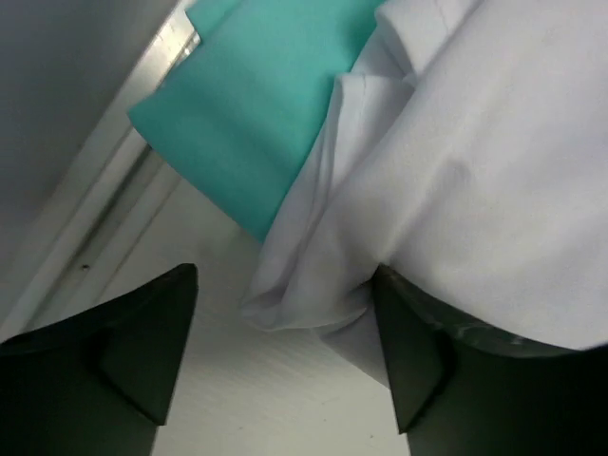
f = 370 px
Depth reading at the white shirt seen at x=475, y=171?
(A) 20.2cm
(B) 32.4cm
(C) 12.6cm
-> C
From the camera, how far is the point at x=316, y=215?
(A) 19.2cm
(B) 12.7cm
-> B
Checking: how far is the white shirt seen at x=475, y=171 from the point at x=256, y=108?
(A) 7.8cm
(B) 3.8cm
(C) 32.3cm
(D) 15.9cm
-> A
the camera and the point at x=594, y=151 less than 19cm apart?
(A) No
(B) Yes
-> B
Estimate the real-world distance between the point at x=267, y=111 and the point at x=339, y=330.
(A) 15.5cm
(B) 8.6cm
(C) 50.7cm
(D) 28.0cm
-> B
